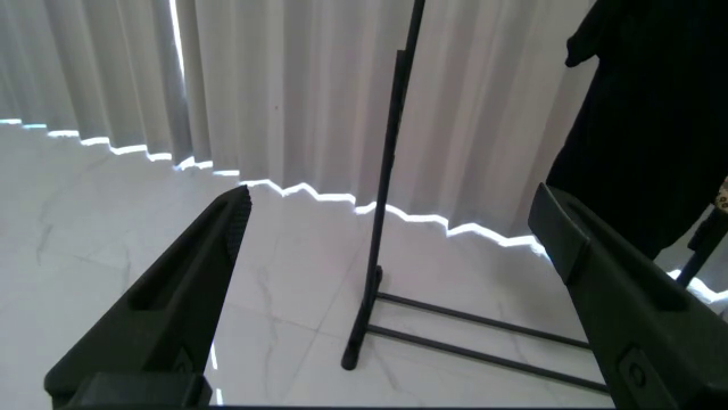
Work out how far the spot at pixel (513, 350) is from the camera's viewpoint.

~1.1 m

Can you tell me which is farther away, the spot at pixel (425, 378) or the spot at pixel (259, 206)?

the spot at pixel (259, 206)

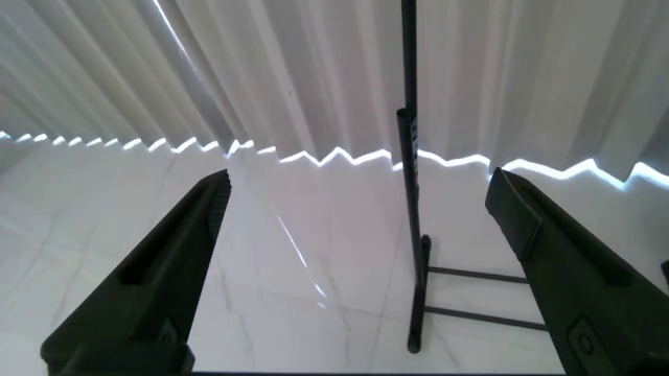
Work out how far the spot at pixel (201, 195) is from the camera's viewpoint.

~0.2 m

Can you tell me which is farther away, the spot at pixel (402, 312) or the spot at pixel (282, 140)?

the spot at pixel (282, 140)

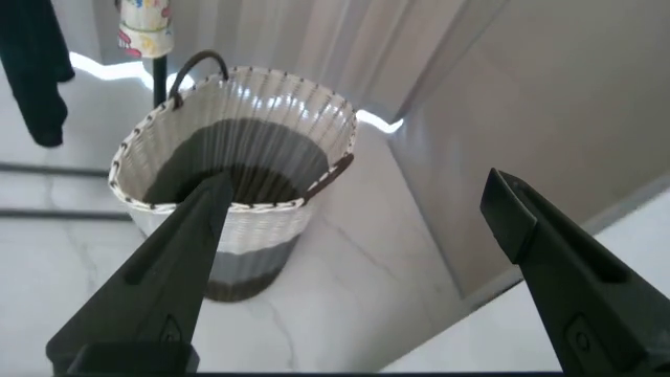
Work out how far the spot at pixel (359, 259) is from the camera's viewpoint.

~1.1 m

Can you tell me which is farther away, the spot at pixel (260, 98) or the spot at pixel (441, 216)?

the spot at pixel (441, 216)

